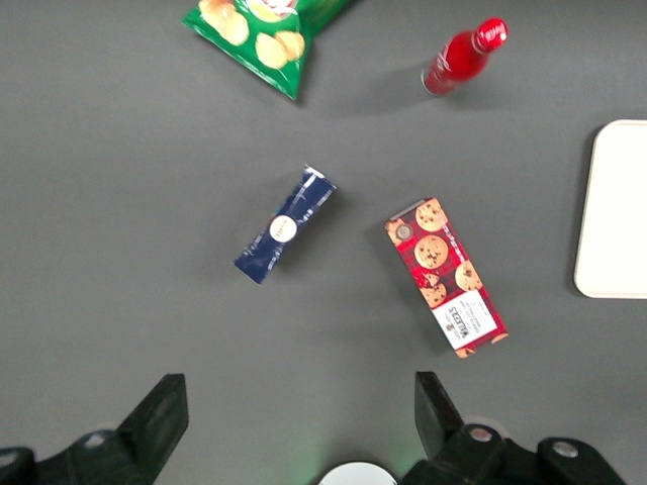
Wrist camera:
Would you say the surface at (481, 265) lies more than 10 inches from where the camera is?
yes
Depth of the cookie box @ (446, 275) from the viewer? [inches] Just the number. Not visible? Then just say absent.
20.5
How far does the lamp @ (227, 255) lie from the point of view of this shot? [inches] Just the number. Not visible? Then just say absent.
absent
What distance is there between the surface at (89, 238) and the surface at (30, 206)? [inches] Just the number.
3.7
